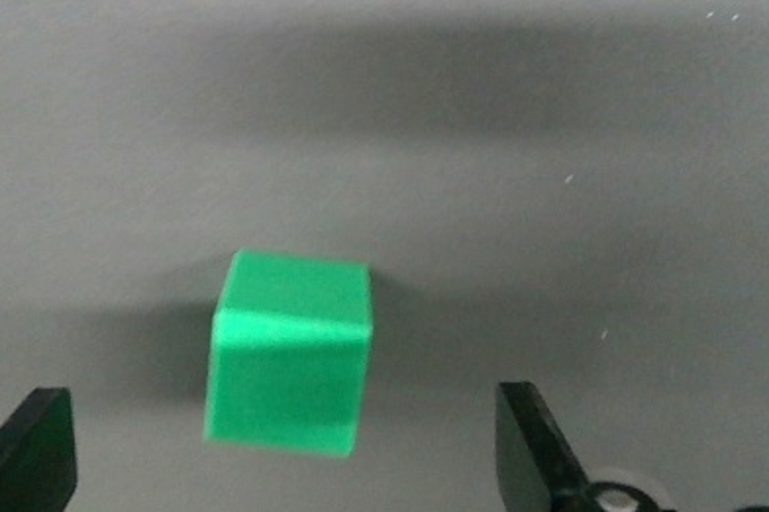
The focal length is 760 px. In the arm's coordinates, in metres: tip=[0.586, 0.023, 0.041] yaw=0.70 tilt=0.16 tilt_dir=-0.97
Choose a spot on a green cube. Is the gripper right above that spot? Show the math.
Green cube: pixel (289, 352)
Spot straight below the gripper: (290, 419)
Gap right in the picture ≈ 0.001 m
Gap up in the picture ≈ 0.016 m
Picture right, in the arm's axes = (cos(yaw), sin(yaw)) = (cos(0.70), sin(0.70)) = (0.765, 0.644)
Picture up, in the arm's axes = (-sin(yaw), cos(yaw)) = (-0.644, 0.765)
Move = gap right · picture right + gap up · picture up = 0.001 · (0.765, 0.644) + 0.016 · (-0.644, 0.765) = (-0.010, 0.013) m
New position = tip + move = (0.586, 0.023) + (-0.010, 0.013) = (0.576, 0.036) m
Distance to move = √((-0.010)² + 0.013²) = 0.016 m
Lined up (within 0.02 m)? 0.016 < 0.02, so yes
